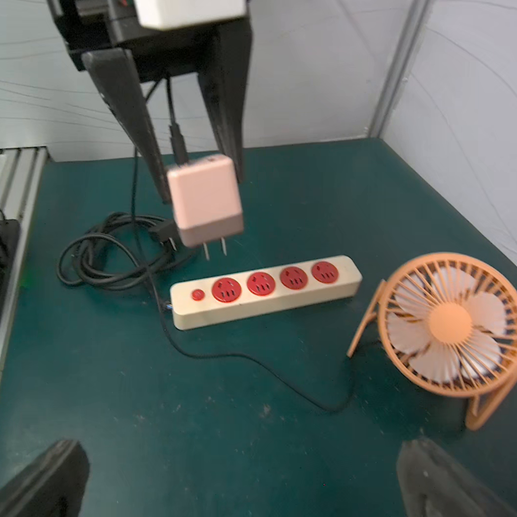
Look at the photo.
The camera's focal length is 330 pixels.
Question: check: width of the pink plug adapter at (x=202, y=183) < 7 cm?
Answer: Yes

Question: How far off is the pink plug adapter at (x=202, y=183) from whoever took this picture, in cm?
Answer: 19 cm

